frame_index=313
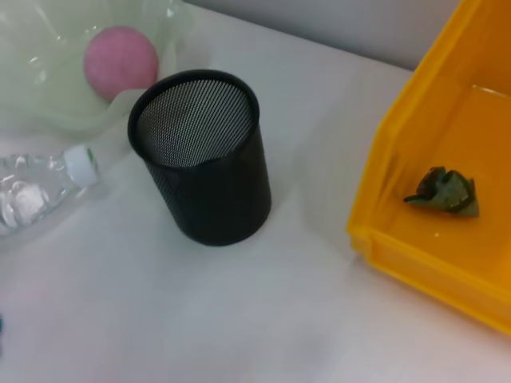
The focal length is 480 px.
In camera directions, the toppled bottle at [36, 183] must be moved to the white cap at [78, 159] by 0.030m right, 0.018m up and 0.004m forward.
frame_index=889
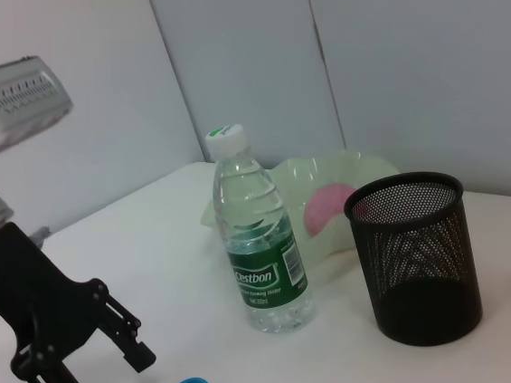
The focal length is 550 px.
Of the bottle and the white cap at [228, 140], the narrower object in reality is the white cap.
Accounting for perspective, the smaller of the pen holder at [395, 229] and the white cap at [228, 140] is the white cap.
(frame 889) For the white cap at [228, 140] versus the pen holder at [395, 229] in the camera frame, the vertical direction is up.
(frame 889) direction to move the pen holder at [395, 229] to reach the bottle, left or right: left
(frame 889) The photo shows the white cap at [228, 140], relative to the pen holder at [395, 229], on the left.
